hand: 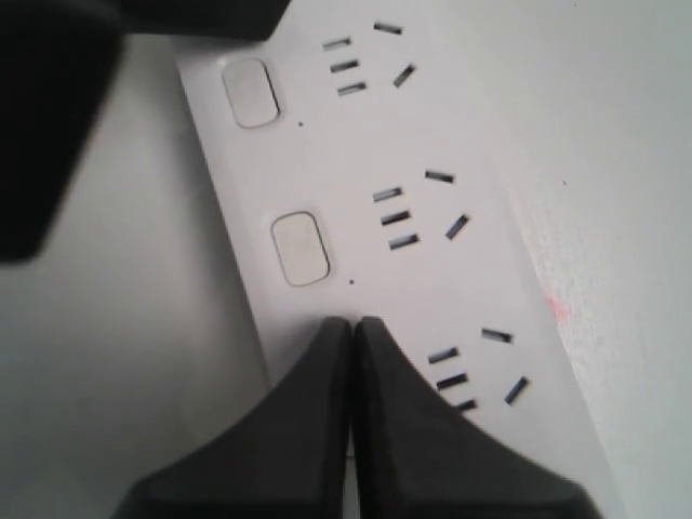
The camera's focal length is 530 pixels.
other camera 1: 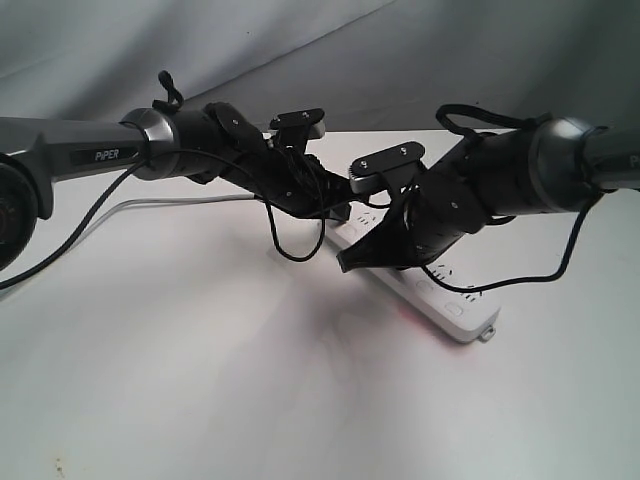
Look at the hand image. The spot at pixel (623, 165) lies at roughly 16 cm from the camera.
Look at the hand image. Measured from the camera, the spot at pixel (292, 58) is 13 cm away.
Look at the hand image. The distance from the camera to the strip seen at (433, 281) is 12 cm.
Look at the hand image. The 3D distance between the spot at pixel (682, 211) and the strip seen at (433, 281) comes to 9 cm.
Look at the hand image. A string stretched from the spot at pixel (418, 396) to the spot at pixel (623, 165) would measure 11 cm.
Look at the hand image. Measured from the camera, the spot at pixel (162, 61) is 15 cm away.
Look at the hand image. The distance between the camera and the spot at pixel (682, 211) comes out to 16 cm.
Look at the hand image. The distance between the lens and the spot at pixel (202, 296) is 14 cm.
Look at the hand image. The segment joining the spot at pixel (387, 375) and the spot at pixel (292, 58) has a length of 8 cm.
